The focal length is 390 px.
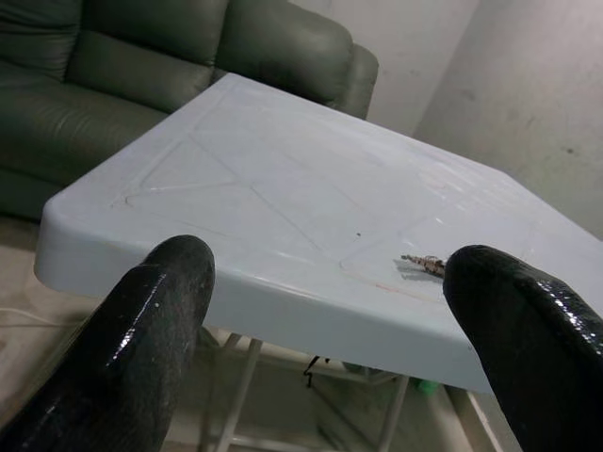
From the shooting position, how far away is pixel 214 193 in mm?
297

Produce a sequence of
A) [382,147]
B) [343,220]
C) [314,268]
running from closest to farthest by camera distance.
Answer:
1. [314,268]
2. [343,220]
3. [382,147]

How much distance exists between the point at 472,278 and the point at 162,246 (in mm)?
75

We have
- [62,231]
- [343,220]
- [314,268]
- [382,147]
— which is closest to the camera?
[62,231]

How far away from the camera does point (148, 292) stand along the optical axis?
69 millimetres

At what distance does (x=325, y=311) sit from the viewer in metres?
0.220

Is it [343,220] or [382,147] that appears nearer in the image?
[343,220]

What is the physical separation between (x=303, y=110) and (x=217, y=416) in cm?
74.2

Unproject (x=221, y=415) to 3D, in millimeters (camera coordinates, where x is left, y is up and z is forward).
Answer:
(203, -468, 926)

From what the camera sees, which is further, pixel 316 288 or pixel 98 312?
pixel 316 288

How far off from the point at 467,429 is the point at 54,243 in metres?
1.319

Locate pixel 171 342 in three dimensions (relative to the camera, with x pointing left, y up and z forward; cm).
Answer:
(2.6, -2.3, 7.3)

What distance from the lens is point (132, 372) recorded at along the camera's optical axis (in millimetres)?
59

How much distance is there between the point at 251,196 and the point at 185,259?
0.767 ft

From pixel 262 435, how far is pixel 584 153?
1146mm

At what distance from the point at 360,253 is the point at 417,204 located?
0.697ft

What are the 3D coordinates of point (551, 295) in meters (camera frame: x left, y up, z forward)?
(-0.045, -0.013, 0.070)

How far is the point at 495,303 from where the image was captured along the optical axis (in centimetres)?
8.2

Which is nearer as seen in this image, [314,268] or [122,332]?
[122,332]

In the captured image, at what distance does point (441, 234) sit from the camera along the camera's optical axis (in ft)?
1.330

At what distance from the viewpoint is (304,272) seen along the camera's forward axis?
0.795ft

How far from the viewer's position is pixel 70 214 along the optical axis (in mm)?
204

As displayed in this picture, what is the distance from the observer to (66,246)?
19.2 cm
